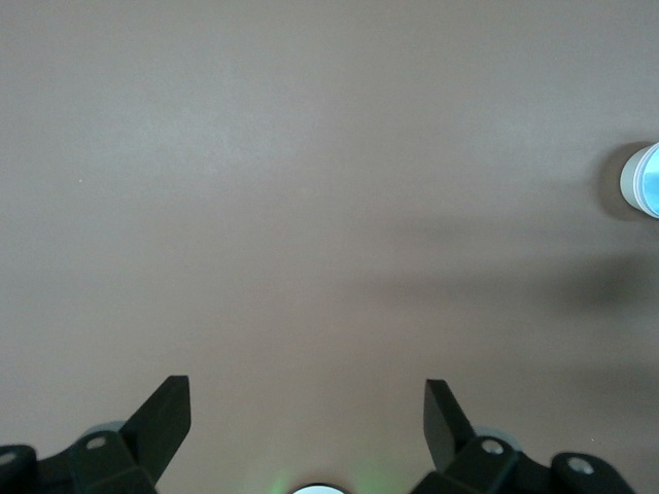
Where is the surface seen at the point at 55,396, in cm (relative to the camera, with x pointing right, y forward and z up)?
(-47.4, 67.5, -24.8)

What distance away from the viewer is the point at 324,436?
2.261 ft

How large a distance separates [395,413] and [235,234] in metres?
0.404

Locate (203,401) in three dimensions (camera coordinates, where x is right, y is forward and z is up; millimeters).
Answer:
(-221, 678, -257)

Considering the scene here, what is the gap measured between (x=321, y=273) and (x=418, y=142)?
250mm

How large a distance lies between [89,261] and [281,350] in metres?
0.341

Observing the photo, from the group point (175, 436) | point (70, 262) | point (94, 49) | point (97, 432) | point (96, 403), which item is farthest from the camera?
point (96, 403)

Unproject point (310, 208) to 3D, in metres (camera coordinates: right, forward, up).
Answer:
(-0.035, 0.620, 0.067)

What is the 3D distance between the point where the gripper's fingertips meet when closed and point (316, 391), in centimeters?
53.9

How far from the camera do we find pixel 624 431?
2.248ft

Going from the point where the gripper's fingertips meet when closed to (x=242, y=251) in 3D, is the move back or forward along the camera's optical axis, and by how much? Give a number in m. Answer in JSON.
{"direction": "forward", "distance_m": 0.468}

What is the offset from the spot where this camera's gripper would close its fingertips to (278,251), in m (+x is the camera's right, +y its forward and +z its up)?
(-0.075, 0.468, 0.062)

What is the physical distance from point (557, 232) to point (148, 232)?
64.5 cm

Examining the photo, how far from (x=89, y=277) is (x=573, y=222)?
77.6 cm

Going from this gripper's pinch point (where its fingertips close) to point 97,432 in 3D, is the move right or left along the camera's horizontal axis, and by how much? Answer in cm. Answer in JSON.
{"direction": "left", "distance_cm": 5.4}

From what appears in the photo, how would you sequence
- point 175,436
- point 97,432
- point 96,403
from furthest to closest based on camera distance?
point 96,403 → point 175,436 → point 97,432

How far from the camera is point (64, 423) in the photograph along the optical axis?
2.246 feet

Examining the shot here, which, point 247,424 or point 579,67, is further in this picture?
point 247,424

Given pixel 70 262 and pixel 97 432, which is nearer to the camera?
pixel 97 432

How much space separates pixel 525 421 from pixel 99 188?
2.625 feet

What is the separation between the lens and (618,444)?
2.262 feet

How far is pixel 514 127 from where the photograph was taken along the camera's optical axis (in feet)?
1.964

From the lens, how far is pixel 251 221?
0.624 m

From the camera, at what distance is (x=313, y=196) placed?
2.022ft

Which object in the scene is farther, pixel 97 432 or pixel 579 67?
pixel 579 67

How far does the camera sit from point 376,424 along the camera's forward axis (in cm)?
68.5

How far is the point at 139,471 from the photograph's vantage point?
87mm
